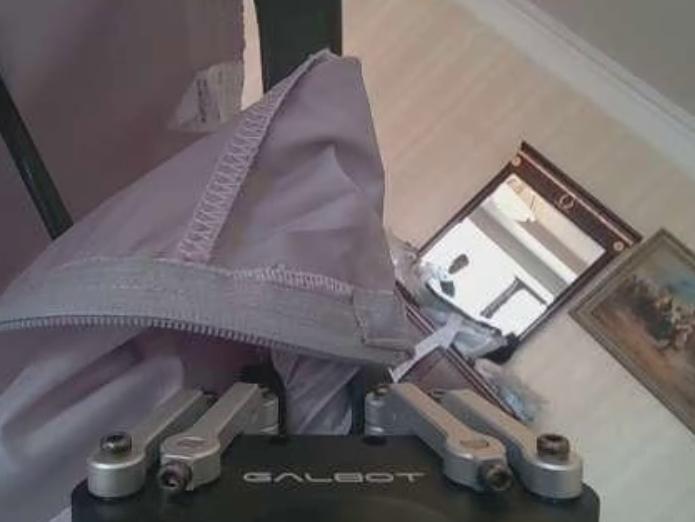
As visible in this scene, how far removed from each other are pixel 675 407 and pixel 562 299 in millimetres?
687

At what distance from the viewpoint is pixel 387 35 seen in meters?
3.967

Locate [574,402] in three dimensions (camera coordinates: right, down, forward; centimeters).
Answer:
(109.5, 68.7, 334.3)

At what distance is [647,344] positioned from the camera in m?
3.296

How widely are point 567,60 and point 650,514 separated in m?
2.315

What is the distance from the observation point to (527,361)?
3.432 m

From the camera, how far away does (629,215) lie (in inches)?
135.36

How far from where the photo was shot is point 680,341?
3.265 metres

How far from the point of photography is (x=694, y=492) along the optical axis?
10.350ft

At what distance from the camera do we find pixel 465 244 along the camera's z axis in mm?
3549

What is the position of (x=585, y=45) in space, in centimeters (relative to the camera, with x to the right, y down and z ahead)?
(127.6, -116.4, 359.6)

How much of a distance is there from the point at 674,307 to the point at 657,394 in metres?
0.420

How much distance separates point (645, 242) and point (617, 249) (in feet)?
0.466

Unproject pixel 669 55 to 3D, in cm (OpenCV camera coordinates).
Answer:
(147.3, -94.9, 310.7)

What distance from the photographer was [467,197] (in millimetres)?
3663

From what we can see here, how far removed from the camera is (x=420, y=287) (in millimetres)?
3248
